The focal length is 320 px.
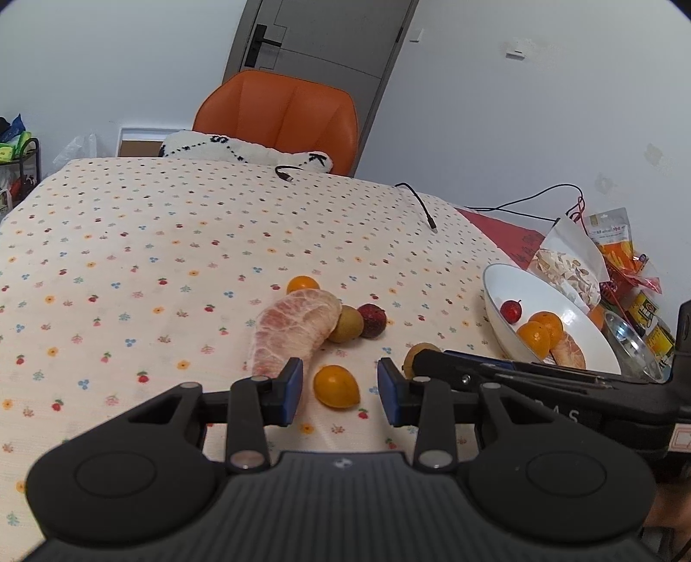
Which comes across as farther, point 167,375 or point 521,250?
point 521,250

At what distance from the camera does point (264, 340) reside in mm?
180

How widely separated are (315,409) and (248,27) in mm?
1674

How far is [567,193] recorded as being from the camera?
78.5 centimetres

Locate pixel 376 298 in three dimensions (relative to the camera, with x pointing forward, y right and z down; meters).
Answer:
(0.281, 0.029, 0.009)

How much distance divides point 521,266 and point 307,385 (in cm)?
47.6

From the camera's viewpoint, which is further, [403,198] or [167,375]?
[403,198]

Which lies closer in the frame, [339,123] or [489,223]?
[489,223]

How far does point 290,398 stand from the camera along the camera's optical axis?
11.1cm

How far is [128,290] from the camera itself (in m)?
0.193

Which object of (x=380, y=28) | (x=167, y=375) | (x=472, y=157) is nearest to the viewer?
(x=167, y=375)

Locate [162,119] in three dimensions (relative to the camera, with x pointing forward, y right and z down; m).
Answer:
(1.248, -0.896, -0.843)

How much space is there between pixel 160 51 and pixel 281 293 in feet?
5.203

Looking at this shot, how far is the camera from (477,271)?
406 millimetres

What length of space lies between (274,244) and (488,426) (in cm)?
26.1

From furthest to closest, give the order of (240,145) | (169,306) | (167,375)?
1. (240,145)
2. (169,306)
3. (167,375)

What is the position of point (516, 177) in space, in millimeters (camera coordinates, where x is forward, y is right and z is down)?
(951, 602, -388)

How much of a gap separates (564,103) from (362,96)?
3.788ft

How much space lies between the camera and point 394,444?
169mm

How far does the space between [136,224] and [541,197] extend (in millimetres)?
1068

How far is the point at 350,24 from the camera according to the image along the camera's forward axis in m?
1.264

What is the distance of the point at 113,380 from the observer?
0.456 ft

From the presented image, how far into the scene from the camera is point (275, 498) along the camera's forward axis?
48mm
